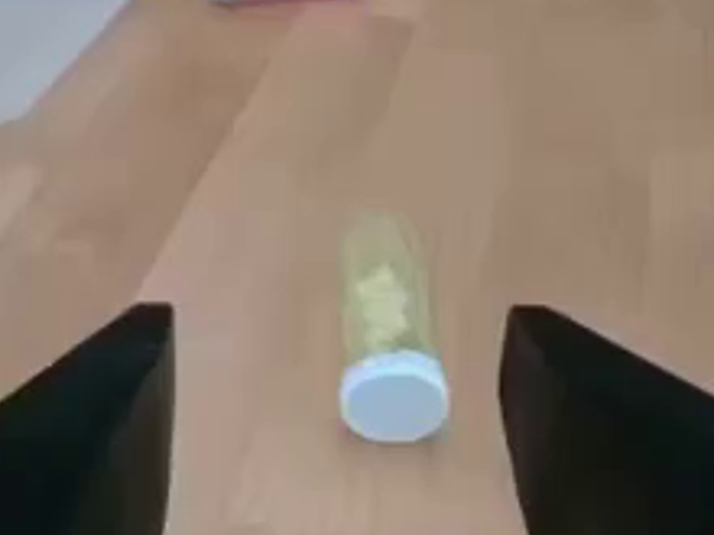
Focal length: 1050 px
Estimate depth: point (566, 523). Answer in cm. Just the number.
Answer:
9.4
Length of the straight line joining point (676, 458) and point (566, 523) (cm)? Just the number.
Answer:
2.0
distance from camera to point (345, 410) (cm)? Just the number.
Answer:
26.8
